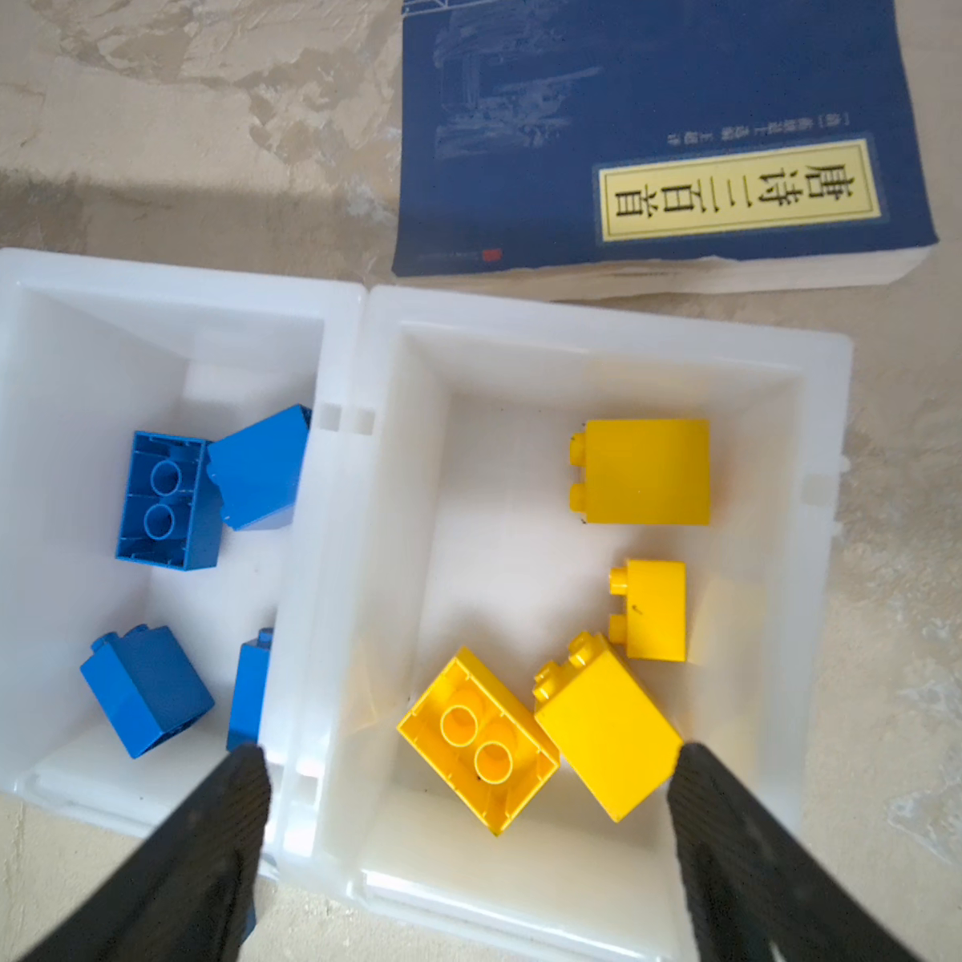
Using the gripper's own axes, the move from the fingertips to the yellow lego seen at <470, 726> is 2 mm to the right, 72 mm down and 71 mm forward.
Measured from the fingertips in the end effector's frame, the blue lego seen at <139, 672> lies 123 mm to the left, 68 mm down and 91 mm forward.
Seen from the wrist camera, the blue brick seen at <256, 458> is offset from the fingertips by 76 mm to the left.
